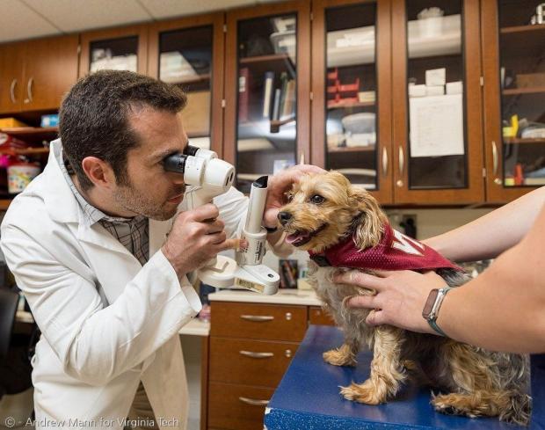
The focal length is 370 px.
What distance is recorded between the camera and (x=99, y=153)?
0.90m

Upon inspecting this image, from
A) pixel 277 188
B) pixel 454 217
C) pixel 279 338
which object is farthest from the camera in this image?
pixel 454 217

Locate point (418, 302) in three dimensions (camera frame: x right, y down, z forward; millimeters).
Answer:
(265, 157, 670)

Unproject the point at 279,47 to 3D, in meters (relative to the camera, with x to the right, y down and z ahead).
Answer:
(0.05, -1.04, 2.30)

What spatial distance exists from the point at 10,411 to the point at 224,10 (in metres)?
2.97

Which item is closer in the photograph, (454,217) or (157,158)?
(157,158)

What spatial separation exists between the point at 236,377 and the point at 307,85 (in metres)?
1.71

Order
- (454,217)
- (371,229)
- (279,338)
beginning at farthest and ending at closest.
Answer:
(454,217) > (279,338) > (371,229)

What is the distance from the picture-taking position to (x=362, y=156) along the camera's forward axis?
7.08ft

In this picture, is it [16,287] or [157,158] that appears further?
[16,287]

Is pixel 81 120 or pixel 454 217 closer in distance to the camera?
pixel 81 120

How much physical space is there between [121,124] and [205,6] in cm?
175

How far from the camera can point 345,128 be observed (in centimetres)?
221

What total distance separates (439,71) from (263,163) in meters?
1.13

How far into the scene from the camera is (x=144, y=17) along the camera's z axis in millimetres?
2377

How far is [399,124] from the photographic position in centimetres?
204

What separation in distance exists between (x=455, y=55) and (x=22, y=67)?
2832 mm

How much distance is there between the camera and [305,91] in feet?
7.20

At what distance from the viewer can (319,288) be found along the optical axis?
911 mm

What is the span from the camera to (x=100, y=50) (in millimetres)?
2539

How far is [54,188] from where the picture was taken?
978 millimetres

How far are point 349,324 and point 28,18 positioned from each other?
2761 millimetres

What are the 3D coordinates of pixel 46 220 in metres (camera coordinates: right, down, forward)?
(-0.57, 0.01, 0.93)
